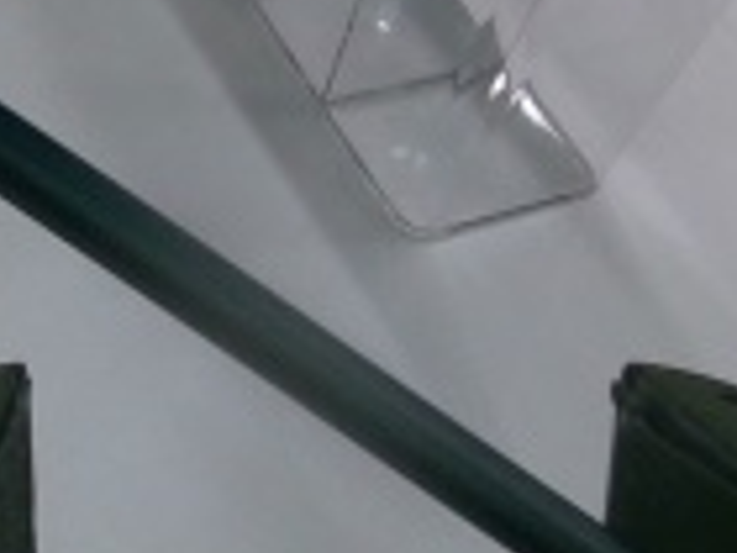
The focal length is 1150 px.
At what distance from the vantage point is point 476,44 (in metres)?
0.223

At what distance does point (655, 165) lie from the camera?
0.297 m

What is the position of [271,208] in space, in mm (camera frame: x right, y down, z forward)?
(-22, -15, 254)

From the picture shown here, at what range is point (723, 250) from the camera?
0.286m

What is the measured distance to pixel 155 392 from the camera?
8.54 inches

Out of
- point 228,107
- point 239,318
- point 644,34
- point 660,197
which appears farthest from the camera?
point 660,197

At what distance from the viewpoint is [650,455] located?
0.306ft

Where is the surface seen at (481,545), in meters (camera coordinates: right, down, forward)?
(0.021, 0.051, 0.218)

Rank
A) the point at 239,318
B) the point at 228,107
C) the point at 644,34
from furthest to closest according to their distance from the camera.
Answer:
the point at 228,107, the point at 644,34, the point at 239,318

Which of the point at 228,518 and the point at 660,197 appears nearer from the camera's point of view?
the point at 228,518

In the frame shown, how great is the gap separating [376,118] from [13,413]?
0.587 ft

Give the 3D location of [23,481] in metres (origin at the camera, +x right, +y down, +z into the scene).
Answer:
(-0.028, 0.016, 0.089)

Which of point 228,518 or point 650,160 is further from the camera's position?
point 650,160

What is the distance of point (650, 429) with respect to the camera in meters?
0.093

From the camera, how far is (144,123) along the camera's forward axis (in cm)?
25.9

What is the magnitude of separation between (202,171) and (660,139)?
0.121 meters

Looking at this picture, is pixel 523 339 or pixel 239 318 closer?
pixel 239 318

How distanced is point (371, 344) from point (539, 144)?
5.6 centimetres

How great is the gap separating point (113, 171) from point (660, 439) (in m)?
0.178

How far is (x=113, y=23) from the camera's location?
27.5 centimetres

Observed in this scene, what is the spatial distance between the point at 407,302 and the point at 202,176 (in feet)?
0.174

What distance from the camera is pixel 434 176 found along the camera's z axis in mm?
246

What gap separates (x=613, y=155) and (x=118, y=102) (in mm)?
113
